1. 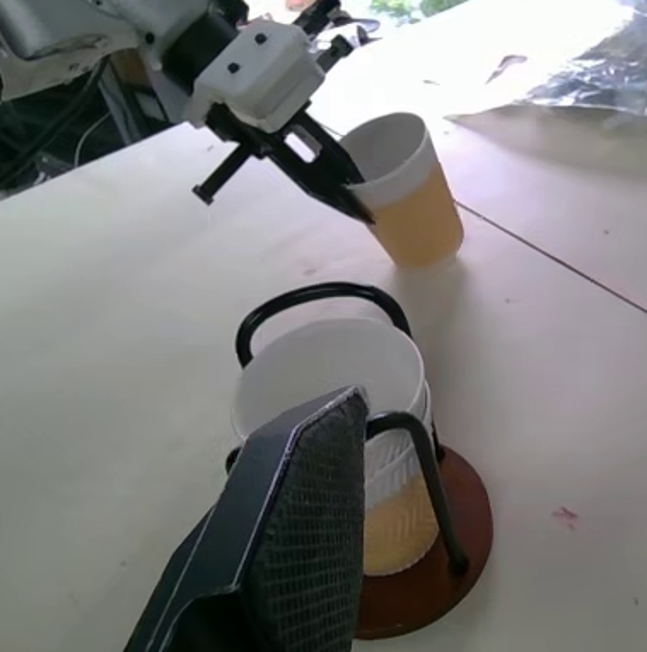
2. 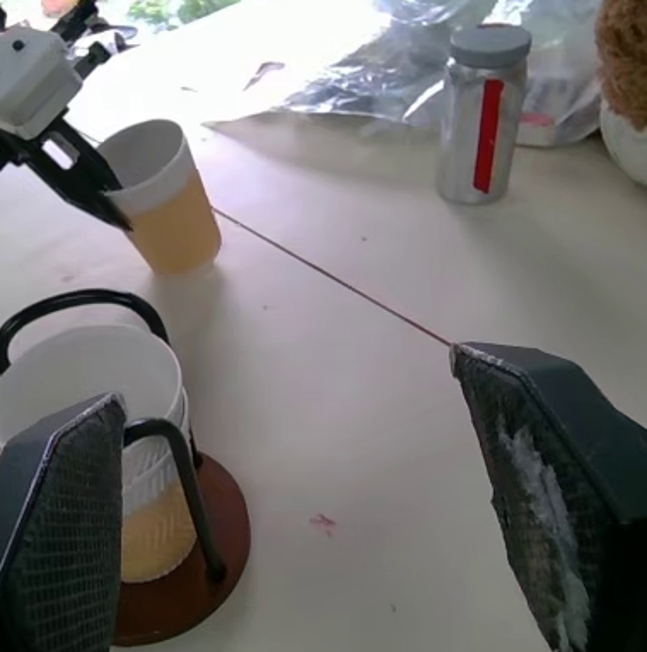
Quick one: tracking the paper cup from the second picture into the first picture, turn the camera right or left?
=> right
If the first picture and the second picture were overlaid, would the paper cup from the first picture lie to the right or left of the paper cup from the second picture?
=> right
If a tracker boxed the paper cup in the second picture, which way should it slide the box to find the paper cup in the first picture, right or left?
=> right
